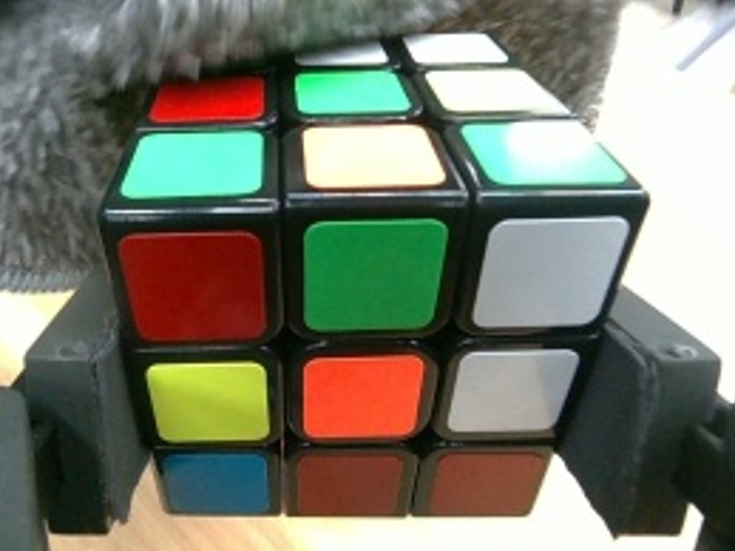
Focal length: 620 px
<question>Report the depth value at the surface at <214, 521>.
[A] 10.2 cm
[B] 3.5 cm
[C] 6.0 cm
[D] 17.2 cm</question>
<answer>D</answer>
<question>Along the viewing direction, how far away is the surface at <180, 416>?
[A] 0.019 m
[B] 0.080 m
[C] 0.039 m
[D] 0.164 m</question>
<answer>B</answer>
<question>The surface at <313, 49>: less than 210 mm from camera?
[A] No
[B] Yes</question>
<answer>B</answer>
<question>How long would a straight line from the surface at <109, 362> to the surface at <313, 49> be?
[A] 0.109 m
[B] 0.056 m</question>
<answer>B</answer>
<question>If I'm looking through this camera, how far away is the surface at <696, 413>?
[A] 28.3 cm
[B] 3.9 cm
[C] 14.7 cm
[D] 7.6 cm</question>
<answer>D</answer>
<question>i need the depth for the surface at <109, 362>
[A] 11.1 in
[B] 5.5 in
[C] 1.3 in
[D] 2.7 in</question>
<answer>D</answer>
